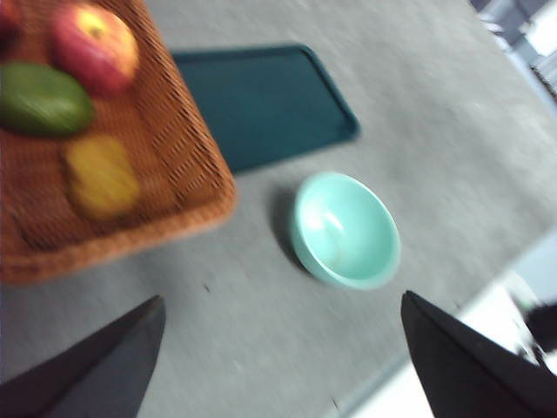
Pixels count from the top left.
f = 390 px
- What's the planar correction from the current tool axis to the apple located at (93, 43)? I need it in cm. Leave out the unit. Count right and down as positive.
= (-16.0, -8.4)
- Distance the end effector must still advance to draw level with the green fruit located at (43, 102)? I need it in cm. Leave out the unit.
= 21.1
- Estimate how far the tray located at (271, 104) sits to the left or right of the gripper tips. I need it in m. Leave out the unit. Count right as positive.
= -0.018
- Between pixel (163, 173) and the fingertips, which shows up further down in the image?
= the fingertips
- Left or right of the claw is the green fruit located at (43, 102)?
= left
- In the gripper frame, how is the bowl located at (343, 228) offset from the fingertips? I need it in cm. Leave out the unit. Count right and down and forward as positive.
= (6.8, 11.4, 32.6)
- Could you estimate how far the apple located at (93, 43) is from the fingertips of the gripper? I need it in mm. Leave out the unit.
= 311
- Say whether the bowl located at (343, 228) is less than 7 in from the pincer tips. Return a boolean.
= false
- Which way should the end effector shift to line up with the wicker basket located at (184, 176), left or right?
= left
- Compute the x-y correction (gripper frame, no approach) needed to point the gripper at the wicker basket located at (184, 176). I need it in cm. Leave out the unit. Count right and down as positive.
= (-9.5, 3.0)
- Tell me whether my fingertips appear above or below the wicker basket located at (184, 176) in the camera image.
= below
